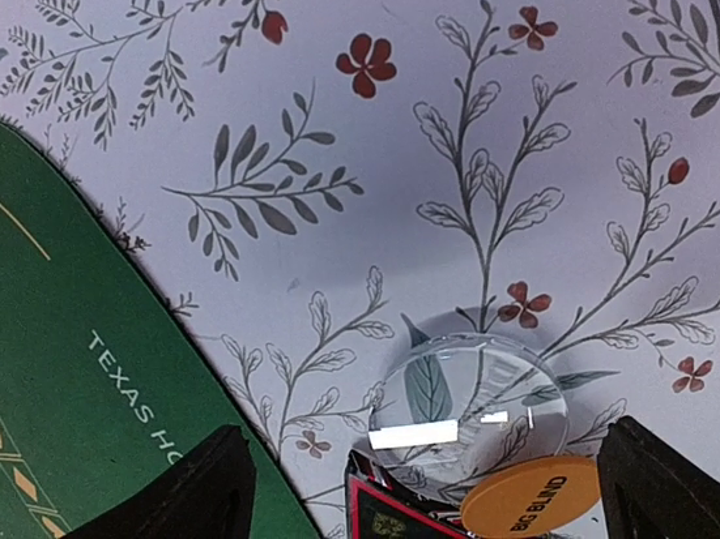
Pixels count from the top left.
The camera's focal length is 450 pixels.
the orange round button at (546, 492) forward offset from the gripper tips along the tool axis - 9 millimetres.
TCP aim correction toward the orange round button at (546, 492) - 38 millimetres right, then 40 millimetres down.
